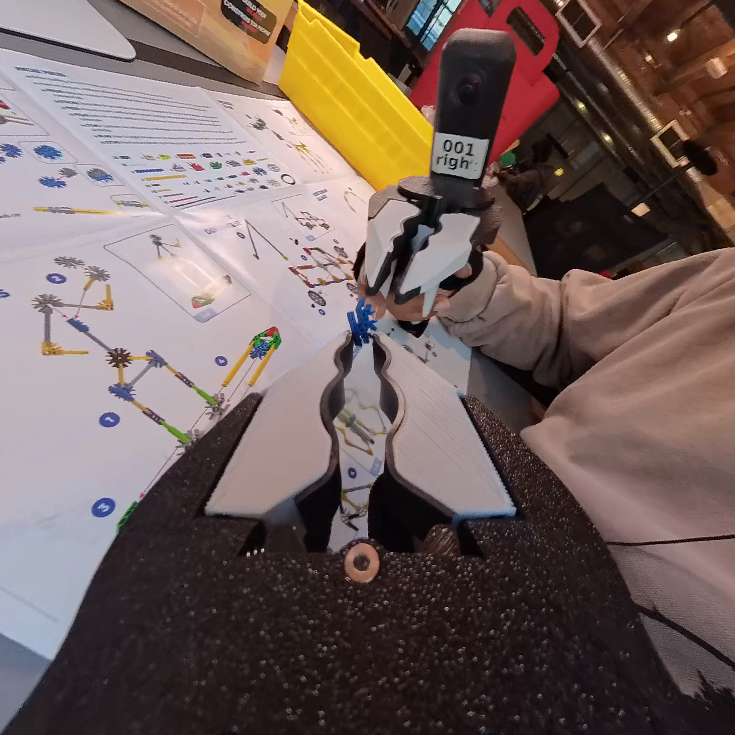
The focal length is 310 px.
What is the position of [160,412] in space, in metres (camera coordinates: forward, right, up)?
(0.148, -0.100, -0.021)

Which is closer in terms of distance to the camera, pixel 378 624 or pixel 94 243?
pixel 378 624

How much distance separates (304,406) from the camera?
3.59 inches

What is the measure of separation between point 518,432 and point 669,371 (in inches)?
5.99

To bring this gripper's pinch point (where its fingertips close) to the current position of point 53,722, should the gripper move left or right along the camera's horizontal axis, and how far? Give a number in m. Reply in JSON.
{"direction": "left", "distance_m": 0.040}

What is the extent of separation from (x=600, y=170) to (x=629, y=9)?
1804 mm

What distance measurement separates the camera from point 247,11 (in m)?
0.369

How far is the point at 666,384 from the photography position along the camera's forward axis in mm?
251

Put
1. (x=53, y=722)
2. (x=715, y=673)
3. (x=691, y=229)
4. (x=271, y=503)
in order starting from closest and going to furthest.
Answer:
(x=53, y=722) < (x=271, y=503) < (x=715, y=673) < (x=691, y=229)

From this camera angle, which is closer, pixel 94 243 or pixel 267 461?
pixel 267 461

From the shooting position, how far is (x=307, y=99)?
1.584 feet

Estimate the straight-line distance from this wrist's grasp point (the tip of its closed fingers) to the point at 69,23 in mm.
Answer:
379

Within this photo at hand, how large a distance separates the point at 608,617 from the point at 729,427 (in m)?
0.243

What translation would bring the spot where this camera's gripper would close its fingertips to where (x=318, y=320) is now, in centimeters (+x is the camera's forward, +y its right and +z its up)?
(10.3, -4.1, 2.5)

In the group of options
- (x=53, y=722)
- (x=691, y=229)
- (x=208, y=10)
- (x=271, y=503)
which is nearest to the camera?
(x=53, y=722)

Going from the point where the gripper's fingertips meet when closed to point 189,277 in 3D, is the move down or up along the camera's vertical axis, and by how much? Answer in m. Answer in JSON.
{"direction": "up", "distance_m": 0.044}

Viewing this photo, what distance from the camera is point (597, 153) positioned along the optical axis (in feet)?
15.811

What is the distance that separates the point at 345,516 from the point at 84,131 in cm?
30.6

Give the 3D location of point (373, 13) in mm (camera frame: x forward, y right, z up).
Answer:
(2723, 52, 3122)

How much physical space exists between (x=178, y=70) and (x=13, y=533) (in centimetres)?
44.4

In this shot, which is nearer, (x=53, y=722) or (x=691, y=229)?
(x=53, y=722)

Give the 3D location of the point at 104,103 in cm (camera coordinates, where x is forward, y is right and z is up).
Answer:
(23.5, -20.0, 20.1)

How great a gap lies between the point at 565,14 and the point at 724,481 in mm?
7332

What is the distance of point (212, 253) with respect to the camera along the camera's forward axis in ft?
0.728

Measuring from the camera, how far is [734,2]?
7.809 feet

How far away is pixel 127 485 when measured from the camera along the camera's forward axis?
0.126 m

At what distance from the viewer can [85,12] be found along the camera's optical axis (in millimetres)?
276
